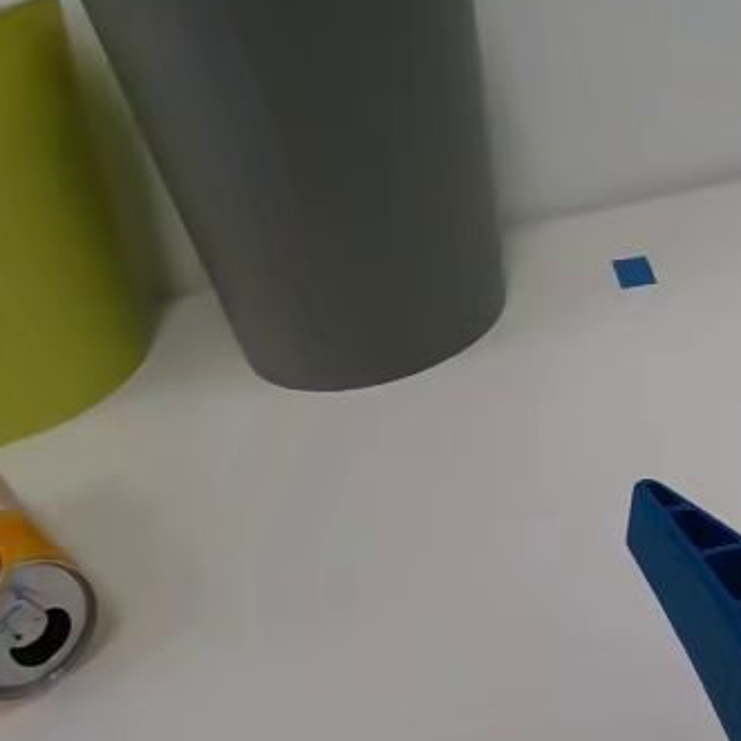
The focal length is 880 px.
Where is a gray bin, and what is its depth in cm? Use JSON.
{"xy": [321, 128], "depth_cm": 39.2}
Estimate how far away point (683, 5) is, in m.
0.528
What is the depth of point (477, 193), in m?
0.449
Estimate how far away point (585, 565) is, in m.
0.300
